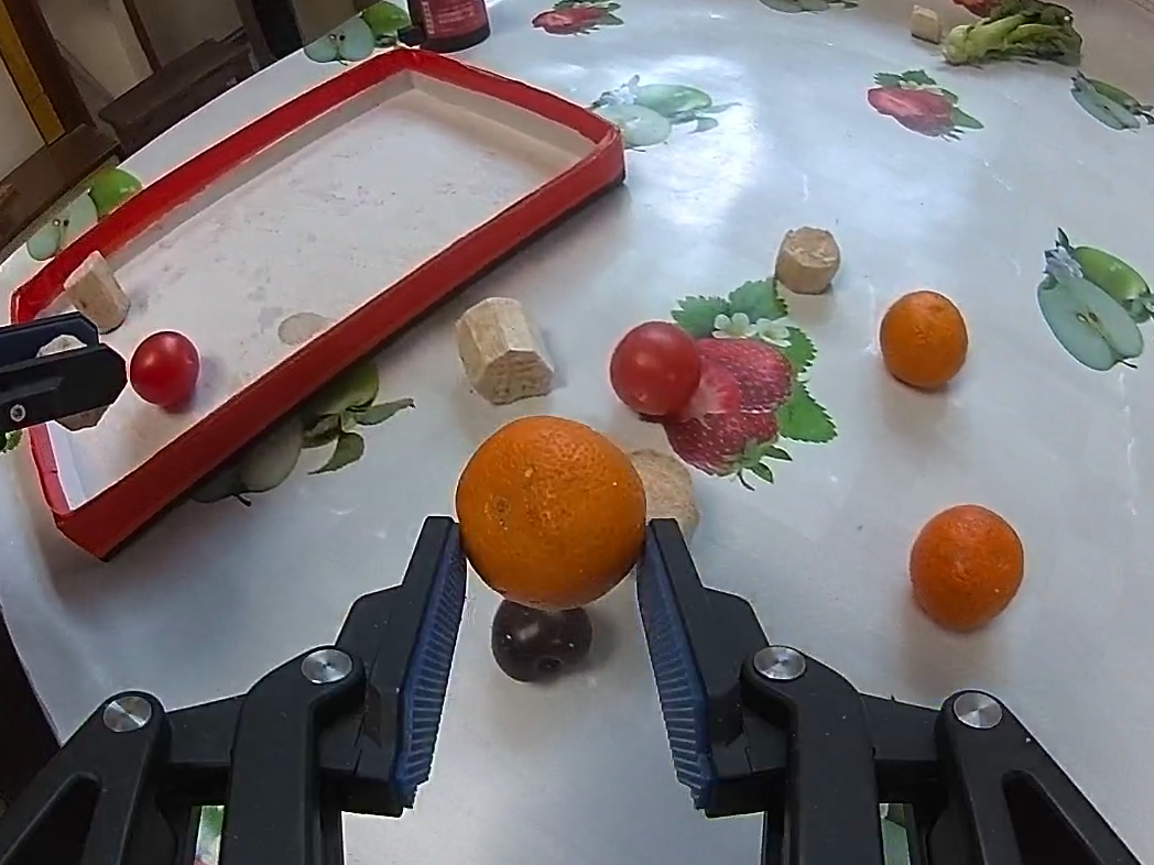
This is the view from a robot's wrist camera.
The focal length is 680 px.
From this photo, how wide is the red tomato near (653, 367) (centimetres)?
Looks like 3.0 cm.

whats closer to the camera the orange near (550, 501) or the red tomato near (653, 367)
The orange sits closer.

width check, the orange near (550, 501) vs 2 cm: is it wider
Yes

